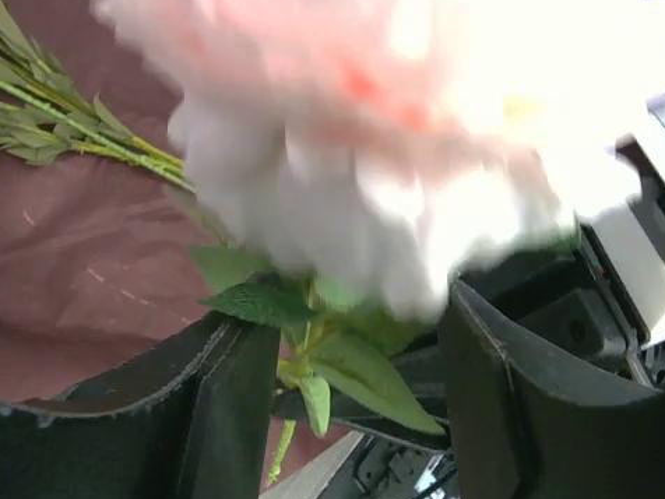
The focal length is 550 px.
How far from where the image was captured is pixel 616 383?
2.92 inches

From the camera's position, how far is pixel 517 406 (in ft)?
0.24

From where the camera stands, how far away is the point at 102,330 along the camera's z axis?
447mm

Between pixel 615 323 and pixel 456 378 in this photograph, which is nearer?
pixel 456 378

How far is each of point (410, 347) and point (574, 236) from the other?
7.3 cm

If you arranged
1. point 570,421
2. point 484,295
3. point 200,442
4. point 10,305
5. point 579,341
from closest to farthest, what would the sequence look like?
1. point 570,421
2. point 200,442
3. point 579,341
4. point 484,295
5. point 10,305

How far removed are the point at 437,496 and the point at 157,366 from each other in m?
0.60

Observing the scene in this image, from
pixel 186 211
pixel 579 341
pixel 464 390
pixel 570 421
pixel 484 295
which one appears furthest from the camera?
pixel 186 211

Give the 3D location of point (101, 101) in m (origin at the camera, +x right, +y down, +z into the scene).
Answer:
(-0.198, -0.128, 0.477)

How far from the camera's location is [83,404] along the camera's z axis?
0.07m

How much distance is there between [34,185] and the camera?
1.430 ft

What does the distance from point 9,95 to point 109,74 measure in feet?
0.29

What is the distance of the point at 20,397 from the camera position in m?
0.41

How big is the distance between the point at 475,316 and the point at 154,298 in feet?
1.34

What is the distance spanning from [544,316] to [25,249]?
1.270ft

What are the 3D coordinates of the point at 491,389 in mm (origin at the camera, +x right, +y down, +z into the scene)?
(25, 22, 86)

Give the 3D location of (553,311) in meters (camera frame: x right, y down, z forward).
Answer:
(0.075, 0.021, 0.182)

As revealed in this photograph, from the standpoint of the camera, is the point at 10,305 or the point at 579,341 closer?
the point at 579,341

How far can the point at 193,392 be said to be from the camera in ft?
0.26

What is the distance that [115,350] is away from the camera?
449mm

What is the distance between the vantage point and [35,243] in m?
0.43

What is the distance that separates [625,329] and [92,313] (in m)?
0.39

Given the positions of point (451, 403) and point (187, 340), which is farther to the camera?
point (451, 403)
